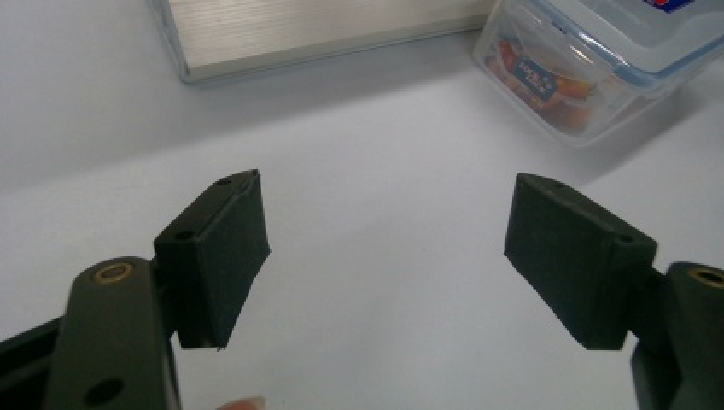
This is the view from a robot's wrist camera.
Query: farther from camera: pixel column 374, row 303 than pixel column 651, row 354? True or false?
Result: True
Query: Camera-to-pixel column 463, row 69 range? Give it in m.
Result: About 0.292 metres.
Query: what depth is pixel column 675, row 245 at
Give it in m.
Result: Maybe 0.235 metres.
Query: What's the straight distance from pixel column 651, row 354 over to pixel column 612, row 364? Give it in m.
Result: Somewhere around 0.149 metres.
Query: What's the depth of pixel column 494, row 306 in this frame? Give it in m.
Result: Depth: 0.190 metres.
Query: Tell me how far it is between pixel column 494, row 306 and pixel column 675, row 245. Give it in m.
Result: About 0.142 metres, straight-line.
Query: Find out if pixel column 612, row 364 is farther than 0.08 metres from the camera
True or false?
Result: True
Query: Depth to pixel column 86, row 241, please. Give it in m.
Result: It's roughly 0.171 metres from the lens.
